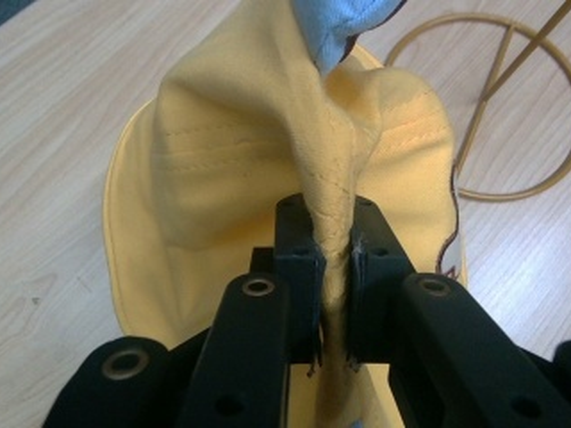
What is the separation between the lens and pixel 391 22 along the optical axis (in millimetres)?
317

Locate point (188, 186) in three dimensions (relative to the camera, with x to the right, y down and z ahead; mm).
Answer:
(-34, -10, 136)

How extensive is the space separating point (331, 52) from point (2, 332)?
29.1 cm

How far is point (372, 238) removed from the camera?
8.6 centimetres

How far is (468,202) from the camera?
0.281 metres

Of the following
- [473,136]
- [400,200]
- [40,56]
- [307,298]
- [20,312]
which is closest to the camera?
[307,298]

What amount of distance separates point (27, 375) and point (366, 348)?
267mm

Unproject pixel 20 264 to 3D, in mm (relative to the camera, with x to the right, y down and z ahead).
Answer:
(-187, 36, 272)

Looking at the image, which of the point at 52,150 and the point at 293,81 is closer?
the point at 293,81

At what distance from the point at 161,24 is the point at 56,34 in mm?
86

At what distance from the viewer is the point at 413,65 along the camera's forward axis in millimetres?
309

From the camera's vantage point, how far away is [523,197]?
0.281m

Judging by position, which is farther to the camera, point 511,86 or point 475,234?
point 511,86

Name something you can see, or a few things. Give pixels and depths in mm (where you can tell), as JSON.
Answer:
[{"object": "yellow hat", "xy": [266, 152]}, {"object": "worktop", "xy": [6, 179], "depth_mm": 287}]

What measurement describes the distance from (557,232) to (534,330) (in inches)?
2.87

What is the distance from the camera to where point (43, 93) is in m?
0.303

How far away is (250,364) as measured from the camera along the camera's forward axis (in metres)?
0.055

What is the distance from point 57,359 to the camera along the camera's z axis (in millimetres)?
258
